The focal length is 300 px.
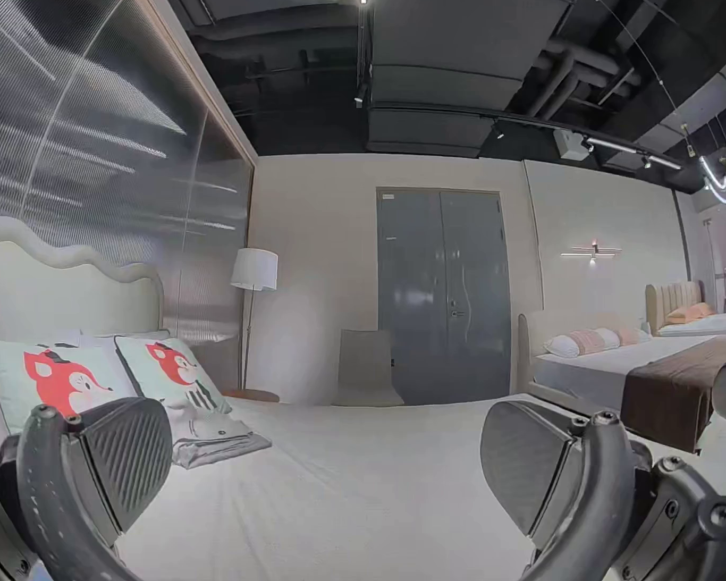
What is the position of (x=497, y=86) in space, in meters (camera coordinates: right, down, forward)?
(1.201, -1.682, 2.024)

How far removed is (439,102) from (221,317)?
8.886ft

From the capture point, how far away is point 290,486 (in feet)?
2.093

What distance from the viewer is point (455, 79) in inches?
78.70

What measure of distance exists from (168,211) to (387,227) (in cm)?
214.0

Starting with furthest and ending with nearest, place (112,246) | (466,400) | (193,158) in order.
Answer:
(466,400) → (193,158) → (112,246)

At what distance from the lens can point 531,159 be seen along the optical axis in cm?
327.1

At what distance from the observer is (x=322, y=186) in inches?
122.80

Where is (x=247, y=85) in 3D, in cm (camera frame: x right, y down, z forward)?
(-140.1, -254.3, 299.0)

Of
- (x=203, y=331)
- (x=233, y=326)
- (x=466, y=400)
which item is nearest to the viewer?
(x=203, y=331)

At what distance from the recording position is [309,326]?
115.84 inches

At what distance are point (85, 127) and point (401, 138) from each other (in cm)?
286.4

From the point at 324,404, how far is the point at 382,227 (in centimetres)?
189.7

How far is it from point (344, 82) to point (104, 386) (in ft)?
12.382

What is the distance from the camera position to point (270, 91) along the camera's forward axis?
10.374 feet

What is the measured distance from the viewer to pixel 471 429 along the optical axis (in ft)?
3.384

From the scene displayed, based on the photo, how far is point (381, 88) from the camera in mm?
2155

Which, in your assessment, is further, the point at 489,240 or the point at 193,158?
the point at 489,240

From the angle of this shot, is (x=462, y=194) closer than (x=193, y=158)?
No

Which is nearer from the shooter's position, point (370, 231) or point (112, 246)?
point (112, 246)

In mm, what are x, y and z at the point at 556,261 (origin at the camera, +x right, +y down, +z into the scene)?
(2284, -289, 3118)

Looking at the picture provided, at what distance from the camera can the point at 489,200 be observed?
317.8 cm

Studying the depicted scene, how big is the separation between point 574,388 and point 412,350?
1.587 meters
